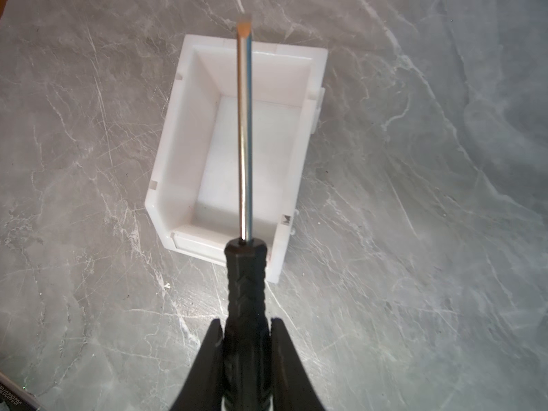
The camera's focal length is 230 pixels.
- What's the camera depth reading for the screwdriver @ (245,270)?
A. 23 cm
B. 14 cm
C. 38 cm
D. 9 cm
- D
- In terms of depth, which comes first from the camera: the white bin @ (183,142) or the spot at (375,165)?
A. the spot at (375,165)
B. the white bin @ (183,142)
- B
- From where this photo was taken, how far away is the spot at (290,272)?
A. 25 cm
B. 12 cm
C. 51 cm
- A
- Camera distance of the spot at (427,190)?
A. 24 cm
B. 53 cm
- A
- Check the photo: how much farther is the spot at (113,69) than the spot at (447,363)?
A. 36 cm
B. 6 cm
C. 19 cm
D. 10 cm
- B
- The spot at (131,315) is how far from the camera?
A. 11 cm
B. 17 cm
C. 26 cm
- C
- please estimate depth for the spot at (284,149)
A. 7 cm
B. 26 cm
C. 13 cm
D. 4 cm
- B
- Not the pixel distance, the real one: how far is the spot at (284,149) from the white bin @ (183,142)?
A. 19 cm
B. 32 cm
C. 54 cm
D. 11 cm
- D
